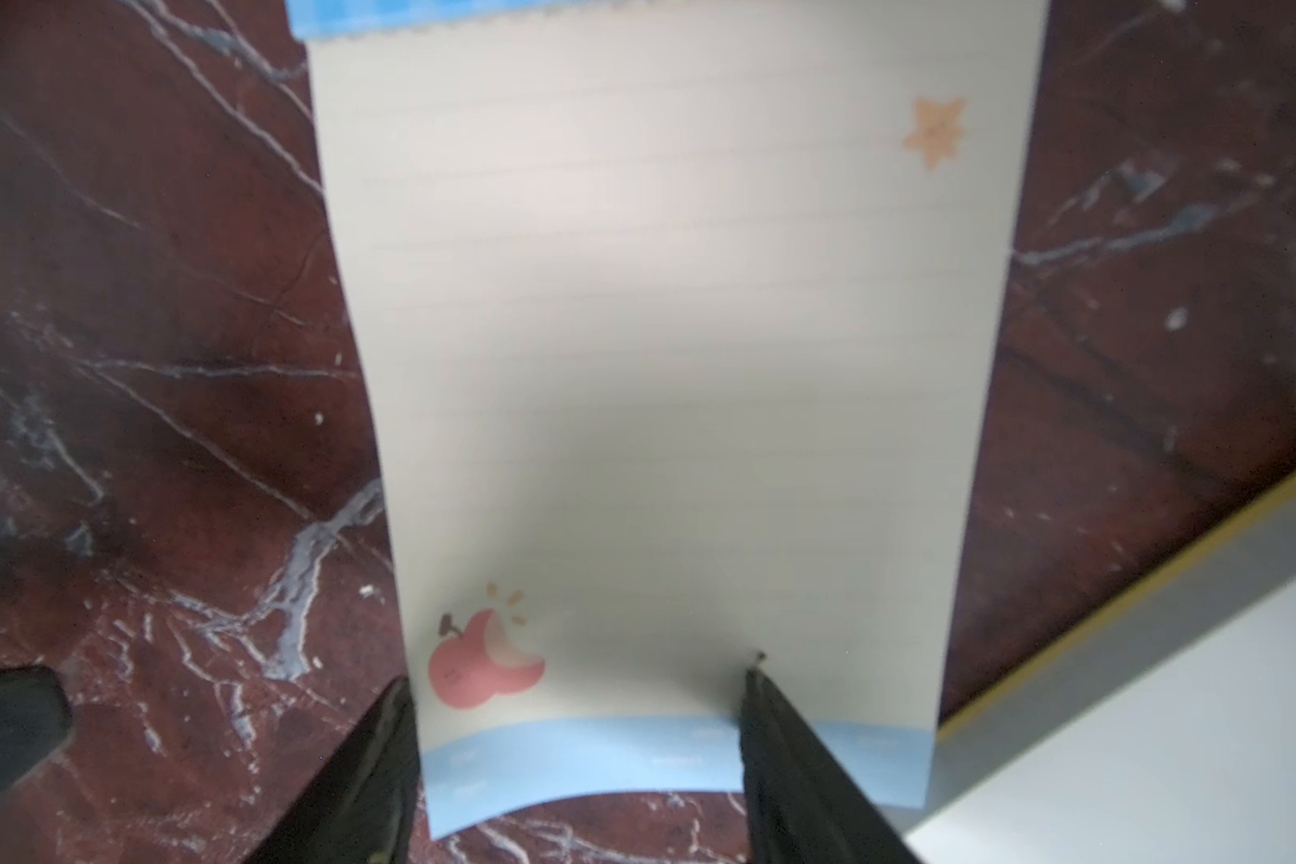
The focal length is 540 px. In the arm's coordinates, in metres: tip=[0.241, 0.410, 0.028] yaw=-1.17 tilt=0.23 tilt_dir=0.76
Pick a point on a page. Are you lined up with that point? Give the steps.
Page: at (671, 211)
Spot straight below the gripper: (581, 683)
Offset right in the image ≈ 0.012 m
Offset up in the image ≈ 0.077 m
Image right, in the arm's axes = (cos(yaw), sin(yaw)) = (cos(-1.17), sin(-1.17)) = (0.390, -0.921)
Image up, in the arm's axes = (-sin(yaw), cos(yaw)) = (0.921, 0.390)
Move = offset right × image right + offset up × image up = 0.012 × (0.390, -0.921) + 0.077 × (0.921, 0.390) = (0.076, 0.019) m
Target = tip + move = (0.241, 0.410) + (0.076, 0.019) = (0.317, 0.429) m
Distance to move = √(0.076² + 0.019²) = 0.078 m
Lined up (within 0.02 m)? 0.078 ≥ 0.02, so no
